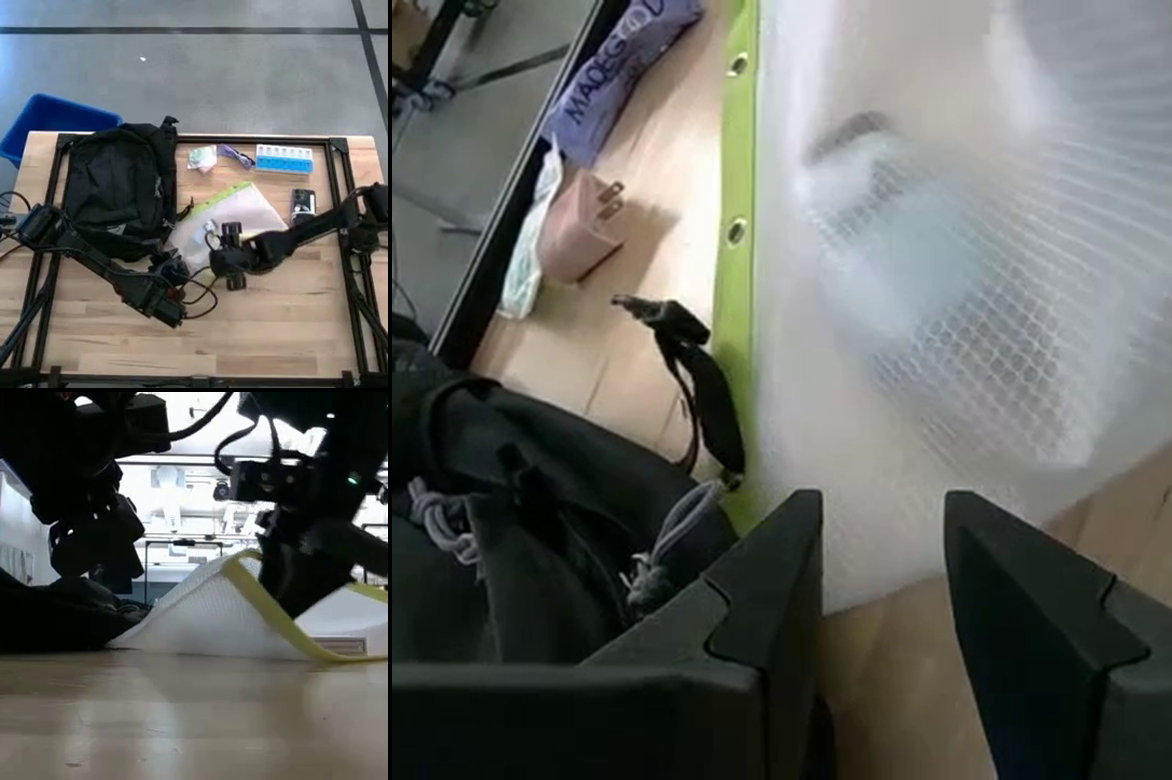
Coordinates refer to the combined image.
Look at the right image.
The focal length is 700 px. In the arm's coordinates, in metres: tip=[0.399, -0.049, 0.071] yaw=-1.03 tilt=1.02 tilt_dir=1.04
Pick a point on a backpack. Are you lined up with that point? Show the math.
Backpack: at (447, 540)
Where the gripper would land, going straight down: (1074, 602)
Gap right in the image ≈ -0.213 m
Gap up in the image ≈ 0.043 m
Image right, in the arm's axes = (cos(yaw), sin(yaw)) = (cos(-1.03), sin(-1.03)) = (0.515, -0.857)
Image up, in the arm's axes = (-sin(yaw), cos(yaw)) = (0.857, 0.515)
Move = gap right × image right + gap up × image up = -0.213 × (0.515, -0.857) + 0.043 × (0.857, 0.515) = (-0.073, 0.205) m
New position = tip + move = (0.399, -0.049) + (-0.073, 0.205) = (0.326, 0.156) m
Length of the move = √((-0.073)² + 0.205²) = 0.218 m
Lined up (within 0.02 m)? 0.218 ≥ 0.02, so no
